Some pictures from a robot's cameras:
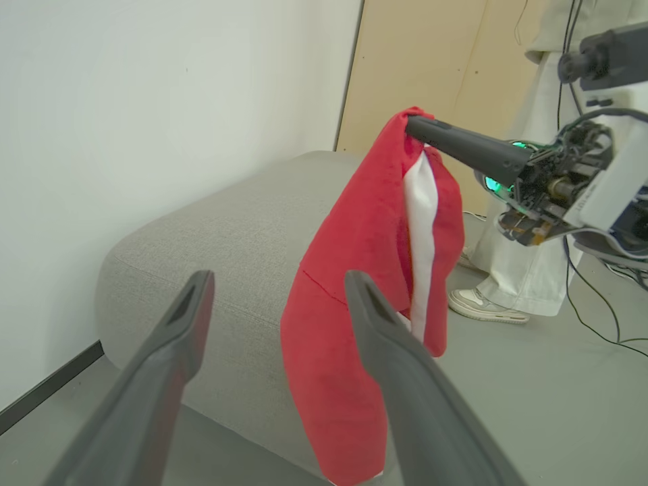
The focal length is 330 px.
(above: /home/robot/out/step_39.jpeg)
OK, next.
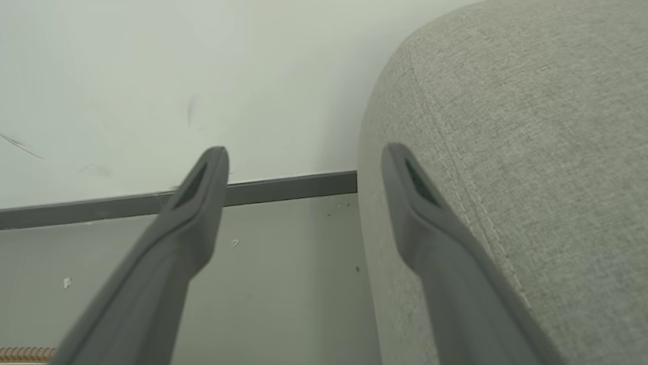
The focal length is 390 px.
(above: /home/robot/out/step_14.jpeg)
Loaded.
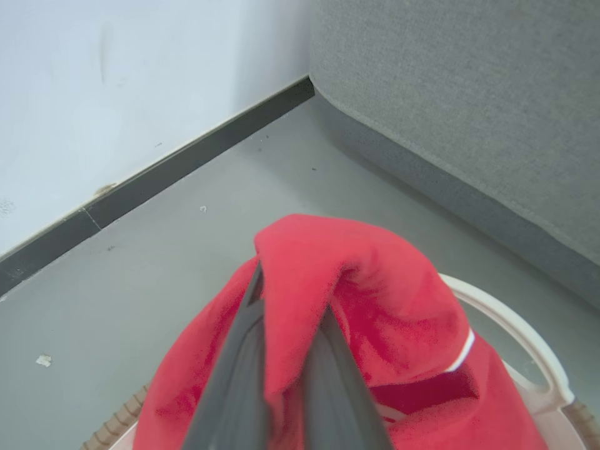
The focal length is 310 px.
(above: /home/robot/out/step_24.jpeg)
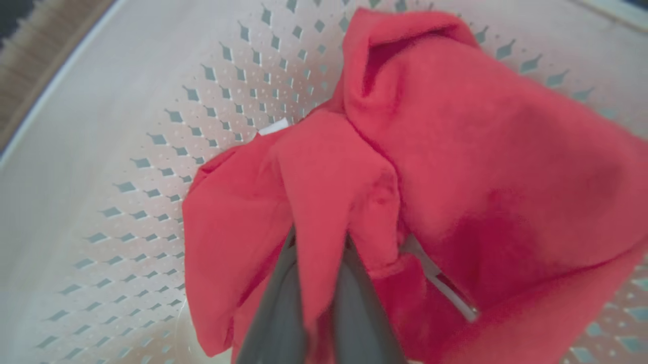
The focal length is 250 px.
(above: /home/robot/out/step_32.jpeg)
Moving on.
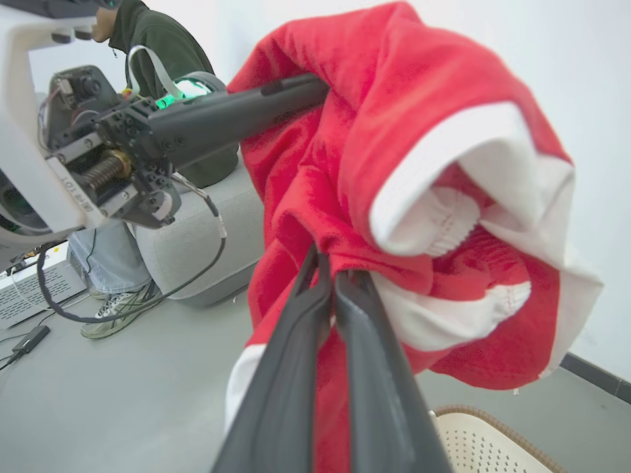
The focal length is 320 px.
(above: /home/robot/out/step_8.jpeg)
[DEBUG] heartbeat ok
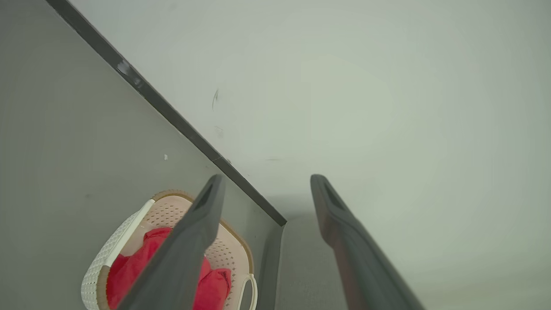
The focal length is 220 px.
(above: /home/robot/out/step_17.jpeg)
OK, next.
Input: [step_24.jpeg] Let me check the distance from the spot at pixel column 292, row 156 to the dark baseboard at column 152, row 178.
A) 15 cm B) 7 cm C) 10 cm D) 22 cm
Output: D)
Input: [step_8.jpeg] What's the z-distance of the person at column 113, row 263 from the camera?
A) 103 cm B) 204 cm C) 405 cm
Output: A)
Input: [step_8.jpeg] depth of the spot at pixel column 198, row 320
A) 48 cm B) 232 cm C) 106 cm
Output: C)
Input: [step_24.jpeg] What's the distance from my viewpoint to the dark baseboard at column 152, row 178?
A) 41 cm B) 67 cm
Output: A)
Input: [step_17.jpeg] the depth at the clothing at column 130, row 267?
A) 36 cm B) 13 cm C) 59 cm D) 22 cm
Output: A)
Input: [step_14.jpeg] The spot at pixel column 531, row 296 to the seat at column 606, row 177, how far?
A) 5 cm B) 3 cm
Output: A)
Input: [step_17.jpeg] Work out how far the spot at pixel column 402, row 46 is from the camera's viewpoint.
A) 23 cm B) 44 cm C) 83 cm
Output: B)
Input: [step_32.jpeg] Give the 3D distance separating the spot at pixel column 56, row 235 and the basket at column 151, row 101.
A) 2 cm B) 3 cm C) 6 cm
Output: C)
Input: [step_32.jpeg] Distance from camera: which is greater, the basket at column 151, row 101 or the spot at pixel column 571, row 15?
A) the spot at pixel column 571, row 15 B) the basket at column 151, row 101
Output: B)
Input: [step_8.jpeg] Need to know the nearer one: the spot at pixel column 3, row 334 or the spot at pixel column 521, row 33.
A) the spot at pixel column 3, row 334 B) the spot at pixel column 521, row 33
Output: B)
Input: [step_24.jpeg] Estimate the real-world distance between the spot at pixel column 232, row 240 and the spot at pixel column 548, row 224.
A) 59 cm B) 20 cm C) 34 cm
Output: C)
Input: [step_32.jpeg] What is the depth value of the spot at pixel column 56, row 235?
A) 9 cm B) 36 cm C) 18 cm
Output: A)
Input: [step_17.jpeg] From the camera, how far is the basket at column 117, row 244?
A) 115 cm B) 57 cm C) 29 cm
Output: C)
